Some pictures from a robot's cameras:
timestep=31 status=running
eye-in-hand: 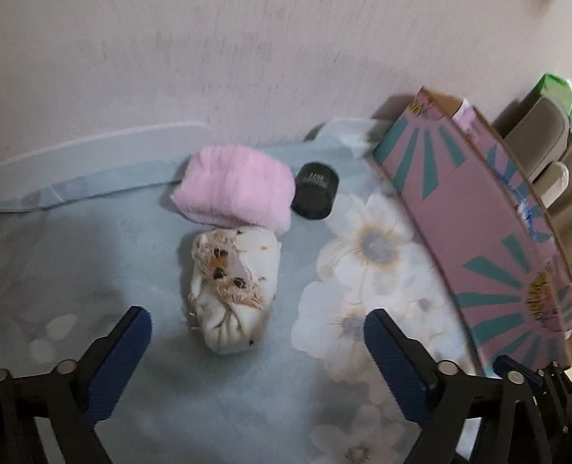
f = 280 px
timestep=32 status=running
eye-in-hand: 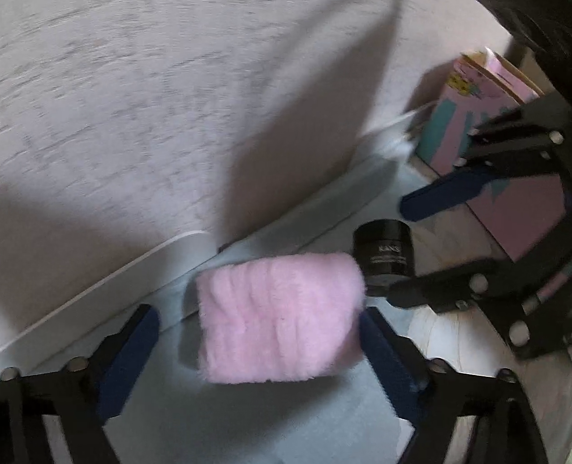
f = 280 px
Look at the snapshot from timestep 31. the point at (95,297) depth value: 13.4 cm
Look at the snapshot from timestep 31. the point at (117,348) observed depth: 7.1 cm
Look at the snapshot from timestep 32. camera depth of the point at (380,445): 11.3 cm
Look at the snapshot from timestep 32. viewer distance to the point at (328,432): 11.5 cm
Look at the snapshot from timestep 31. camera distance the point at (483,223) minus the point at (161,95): 7.2 cm
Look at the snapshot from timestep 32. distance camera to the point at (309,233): 17.2 cm
